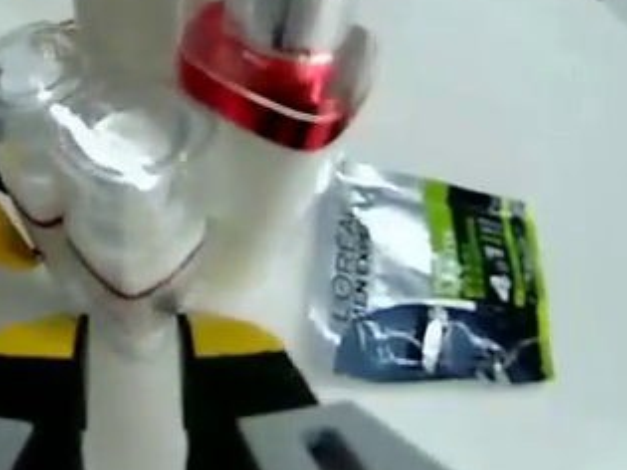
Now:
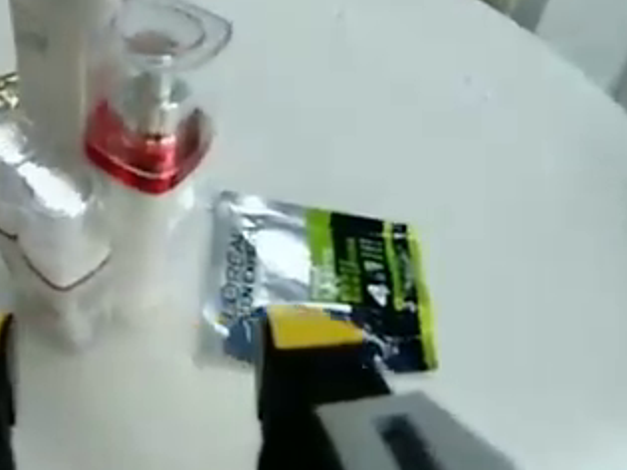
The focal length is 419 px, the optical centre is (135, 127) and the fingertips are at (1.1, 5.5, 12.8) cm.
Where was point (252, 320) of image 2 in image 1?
[367, 324]
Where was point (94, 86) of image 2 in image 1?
out of view
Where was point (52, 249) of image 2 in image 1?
[120, 235]
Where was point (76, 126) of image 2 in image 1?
[169, 42]
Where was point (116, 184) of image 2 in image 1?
[230, 131]
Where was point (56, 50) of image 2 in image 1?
out of view
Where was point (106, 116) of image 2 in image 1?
[220, 24]
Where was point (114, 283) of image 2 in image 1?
[206, 282]
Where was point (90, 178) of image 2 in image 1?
[186, 122]
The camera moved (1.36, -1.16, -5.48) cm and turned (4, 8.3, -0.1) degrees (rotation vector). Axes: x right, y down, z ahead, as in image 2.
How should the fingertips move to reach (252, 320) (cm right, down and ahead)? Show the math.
Same point in image 1: (367, 324)
Lens distortion: too large to triangulate
Estimated depth ~ 20.9 cm
Right of the camera ~ 6.5 cm
Down from the camera ~ 10.8 cm
Offset = (right, down, depth) - fingertips = (6.5, 10.8, 20.9) - (1.1, 5.5, 12.8) = (5.4, 5.3, 8.1) cm
Is that point where the fingertips would close? no
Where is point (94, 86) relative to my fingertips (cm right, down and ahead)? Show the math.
Same point in image 1: out of view, so can't triangulate
Estimated depth ~ 13.8 cm
Right of the camera = (x - centre x) * depth / focal length = (94 - 135) * 13.8 / 419 = -1.4 cm
Down from the camera = (y - centre y) * depth / focal length = (86 - 127) * 13.8 / 419 = -1.4 cm
Offset = (right, down, depth) - fingertips = (-1.4, -1.4, 13.8) - (1.1, 5.5, 12.8) = (-2.5, -6.9, 1.0) cm
Is that point where the fingertips would close? no
